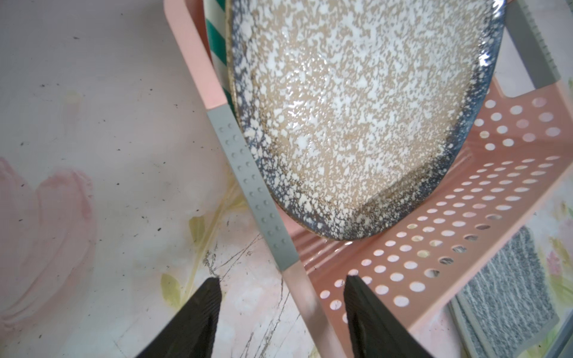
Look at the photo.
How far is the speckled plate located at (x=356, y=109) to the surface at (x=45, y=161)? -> About 9.0 in
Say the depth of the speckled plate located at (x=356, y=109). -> About 6.1 in
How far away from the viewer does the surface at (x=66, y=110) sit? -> About 5.9 in
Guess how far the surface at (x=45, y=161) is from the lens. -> About 5.6 in
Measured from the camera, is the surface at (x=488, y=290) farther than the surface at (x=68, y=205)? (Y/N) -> Y
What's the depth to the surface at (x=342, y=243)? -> About 7.5 in
